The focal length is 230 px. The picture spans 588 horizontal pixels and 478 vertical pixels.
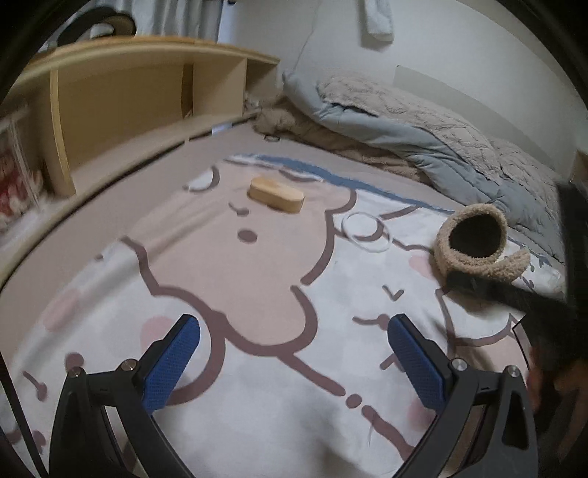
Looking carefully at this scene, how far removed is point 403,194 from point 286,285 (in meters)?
0.40

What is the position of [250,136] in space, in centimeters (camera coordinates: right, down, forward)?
(-12.3, -34.9, 61.5)

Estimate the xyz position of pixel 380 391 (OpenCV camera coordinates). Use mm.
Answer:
(74, 116, 152)

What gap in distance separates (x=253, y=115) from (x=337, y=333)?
0.91 m

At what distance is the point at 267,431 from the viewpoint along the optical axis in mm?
119

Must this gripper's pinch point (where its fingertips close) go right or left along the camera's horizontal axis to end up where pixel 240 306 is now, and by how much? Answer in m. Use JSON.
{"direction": "left", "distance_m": 0.046}

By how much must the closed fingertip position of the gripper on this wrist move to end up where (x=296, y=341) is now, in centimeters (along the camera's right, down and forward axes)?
(0.5, 4.1, 5.2)

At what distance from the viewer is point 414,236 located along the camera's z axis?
0.32 metres

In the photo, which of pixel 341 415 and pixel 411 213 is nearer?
pixel 341 415

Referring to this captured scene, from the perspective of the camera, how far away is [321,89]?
56.3cm

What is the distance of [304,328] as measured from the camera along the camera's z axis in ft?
0.64

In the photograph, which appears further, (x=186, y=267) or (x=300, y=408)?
(x=186, y=267)

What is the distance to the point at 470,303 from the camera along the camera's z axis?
0.23 meters

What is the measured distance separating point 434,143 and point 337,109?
308mm

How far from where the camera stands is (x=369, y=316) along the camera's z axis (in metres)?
0.21

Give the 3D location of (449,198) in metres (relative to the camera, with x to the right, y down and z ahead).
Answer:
(0.476, -0.162, 0.545)

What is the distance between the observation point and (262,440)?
0.371ft

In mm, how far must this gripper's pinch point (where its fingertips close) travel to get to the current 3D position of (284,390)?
70

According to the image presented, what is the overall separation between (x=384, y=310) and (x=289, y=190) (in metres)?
0.22

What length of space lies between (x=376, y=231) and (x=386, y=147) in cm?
39.4

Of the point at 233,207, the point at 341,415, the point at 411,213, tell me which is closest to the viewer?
the point at 341,415

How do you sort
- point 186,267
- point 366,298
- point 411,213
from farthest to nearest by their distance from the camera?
point 411,213, point 366,298, point 186,267

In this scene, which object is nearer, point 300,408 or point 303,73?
point 300,408

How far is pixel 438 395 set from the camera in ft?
0.18

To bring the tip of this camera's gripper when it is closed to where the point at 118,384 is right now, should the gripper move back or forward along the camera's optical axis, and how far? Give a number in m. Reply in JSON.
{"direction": "back", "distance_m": 0.080}

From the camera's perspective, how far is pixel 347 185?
0.40m

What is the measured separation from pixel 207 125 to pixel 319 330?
2.263 ft
